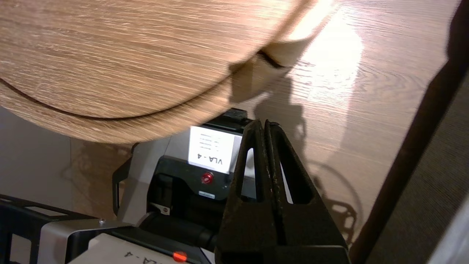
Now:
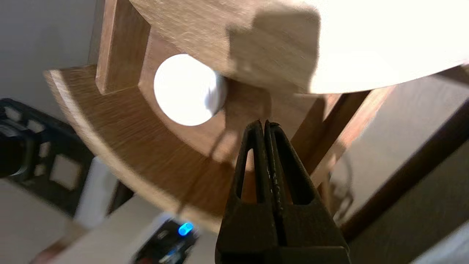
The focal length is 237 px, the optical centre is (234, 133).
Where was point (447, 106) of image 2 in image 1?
[412, 94]
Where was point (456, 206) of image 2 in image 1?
[446, 196]
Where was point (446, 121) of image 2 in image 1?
[417, 109]
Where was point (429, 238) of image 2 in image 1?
[432, 240]
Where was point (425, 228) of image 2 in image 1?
[426, 229]
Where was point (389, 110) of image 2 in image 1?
[358, 112]
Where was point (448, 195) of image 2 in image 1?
[436, 186]
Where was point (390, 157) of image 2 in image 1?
[376, 160]
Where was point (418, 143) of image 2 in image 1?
[399, 139]
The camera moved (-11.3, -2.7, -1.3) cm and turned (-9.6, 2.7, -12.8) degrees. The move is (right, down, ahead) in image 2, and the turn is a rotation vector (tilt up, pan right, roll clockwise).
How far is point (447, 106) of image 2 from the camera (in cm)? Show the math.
In image 1: (412, 94)
Lens distortion: small
With the camera's turn undone = (412, 94) rotated by (9.6, -2.7, 12.8) degrees = (408, 94)
Parallax in x = 408 - 447 = -39 px
Pixels from centre = 408 - 234 = 174 px
Depth = (focal length * move right - pixels from centre * move ahead) / parallax = (237 * (-11.3) - 174 * (-1.3)) / (-39) = (-2678.1 - (-226.2)) / (-39) = -2451.9 / (-39) = 62.9 cm
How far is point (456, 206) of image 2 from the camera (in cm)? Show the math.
In image 1: (446, 196)
Lens distortion: small
With the camera's turn undone = (446, 196) rotated by (9.6, -2.7, 12.8) degrees = (405, 194)
Parallax in x = 405 - 456 = -51 px
Pixels from centre = 405 - 234 = 171 px
Depth = (focal length * move right - pixels from centre * move ahead) / parallax = (237 * (-11.3) - 171 * (-1.3)) / (-51) = (-2678.1 - (-222.3)) / (-51) = -2455.8 / (-51) = 48.2 cm
